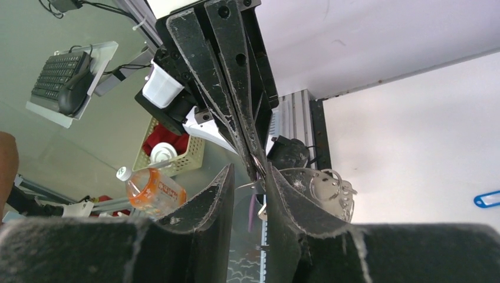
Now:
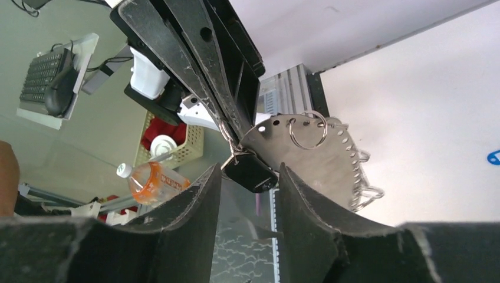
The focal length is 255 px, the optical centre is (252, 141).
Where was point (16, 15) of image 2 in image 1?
[40, 15]
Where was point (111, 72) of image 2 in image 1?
[123, 77]
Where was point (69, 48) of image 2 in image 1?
[88, 52]
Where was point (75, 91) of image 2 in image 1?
[89, 93]
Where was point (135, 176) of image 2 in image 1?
[134, 180]
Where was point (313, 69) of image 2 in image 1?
[317, 96]
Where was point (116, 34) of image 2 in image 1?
[134, 43]
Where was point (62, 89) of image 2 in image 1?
[76, 90]
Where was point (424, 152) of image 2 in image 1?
[415, 187]
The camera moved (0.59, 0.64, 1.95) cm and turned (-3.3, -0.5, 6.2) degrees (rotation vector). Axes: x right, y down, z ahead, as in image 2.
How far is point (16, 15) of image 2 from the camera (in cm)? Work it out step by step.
Match in image 1: (40, 15)
Lens distortion: small
With the camera's turn undone = (40, 15) rotated by (3.3, 0.5, -6.2) degrees = (24, 22)
Shift in x = 24 - 16 = 8 px, too small to triangulate
Depth ~ 81.0 cm
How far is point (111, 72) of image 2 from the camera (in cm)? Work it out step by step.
Match in image 1: (123, 77)
Lens distortion: small
With the camera's turn undone = (123, 77) rotated by (3.3, 0.5, -6.2) degrees = (117, 76)
Shift in x = 117 - 111 = 6 px, too small to triangulate
Depth ~ 65.3 cm
